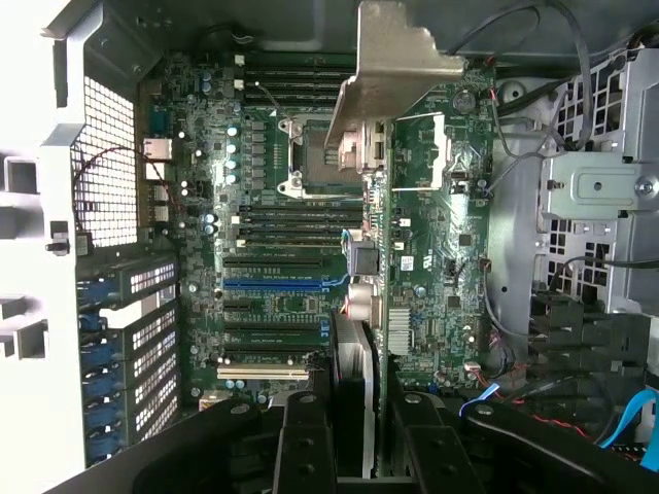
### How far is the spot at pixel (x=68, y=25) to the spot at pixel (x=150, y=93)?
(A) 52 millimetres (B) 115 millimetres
B

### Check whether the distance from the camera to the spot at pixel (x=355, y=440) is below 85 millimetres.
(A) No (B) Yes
A

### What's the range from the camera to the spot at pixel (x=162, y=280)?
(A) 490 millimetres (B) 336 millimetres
B

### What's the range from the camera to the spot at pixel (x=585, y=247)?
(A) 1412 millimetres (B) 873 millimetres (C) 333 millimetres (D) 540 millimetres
C

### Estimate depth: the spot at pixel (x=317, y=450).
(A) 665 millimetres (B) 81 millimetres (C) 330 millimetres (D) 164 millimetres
B

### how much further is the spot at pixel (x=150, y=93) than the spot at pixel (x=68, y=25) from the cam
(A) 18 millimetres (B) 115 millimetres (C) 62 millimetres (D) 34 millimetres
B

